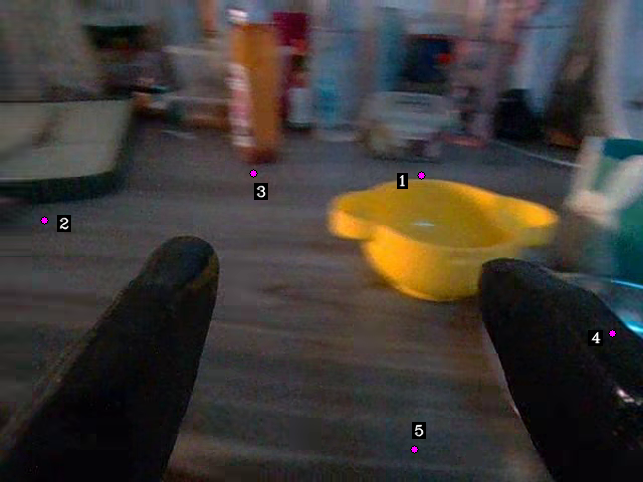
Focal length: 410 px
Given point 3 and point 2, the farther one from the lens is point 3.
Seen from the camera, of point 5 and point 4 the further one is point 5.
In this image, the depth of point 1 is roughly 18 in.
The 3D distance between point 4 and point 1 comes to 16 in.
